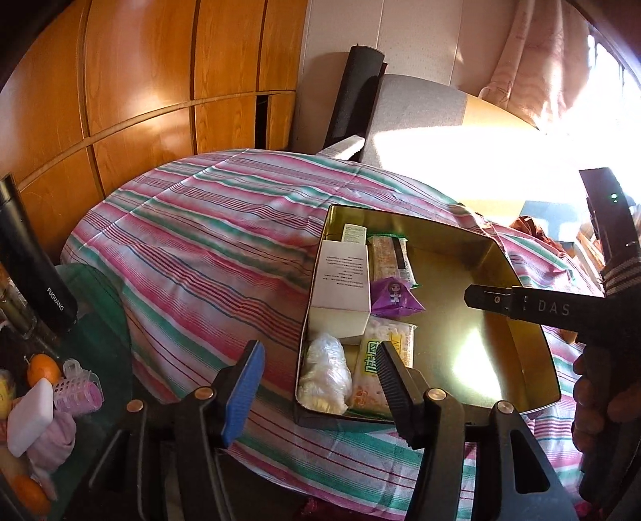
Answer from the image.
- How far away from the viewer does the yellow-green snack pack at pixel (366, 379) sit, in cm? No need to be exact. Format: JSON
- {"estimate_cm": 19}
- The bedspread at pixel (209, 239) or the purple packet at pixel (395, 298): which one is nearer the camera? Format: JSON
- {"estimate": "purple packet"}
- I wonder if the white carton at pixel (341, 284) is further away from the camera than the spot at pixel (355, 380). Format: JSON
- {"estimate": true}
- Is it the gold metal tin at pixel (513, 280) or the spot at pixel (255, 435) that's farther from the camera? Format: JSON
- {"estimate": "gold metal tin at pixel (513, 280)"}
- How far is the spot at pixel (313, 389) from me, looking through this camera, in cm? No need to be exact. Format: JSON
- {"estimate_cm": 16}
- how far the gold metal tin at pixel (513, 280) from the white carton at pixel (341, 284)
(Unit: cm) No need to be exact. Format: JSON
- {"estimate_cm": 26}
